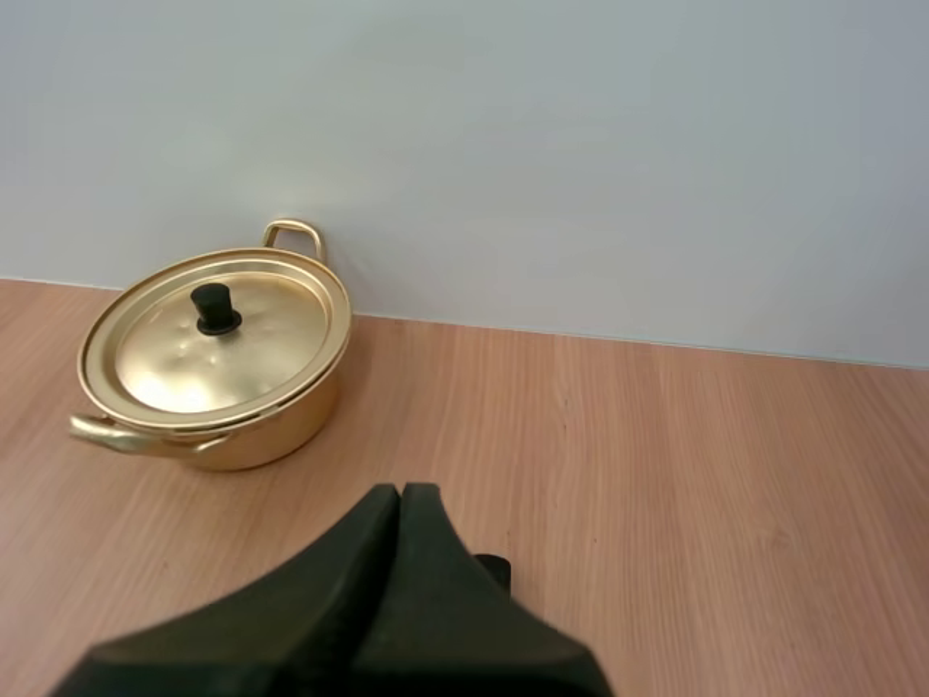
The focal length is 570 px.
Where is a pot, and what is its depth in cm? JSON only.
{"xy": [208, 366], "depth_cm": 34.0}
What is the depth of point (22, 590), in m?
0.318
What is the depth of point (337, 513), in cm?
35.4
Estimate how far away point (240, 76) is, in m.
0.351
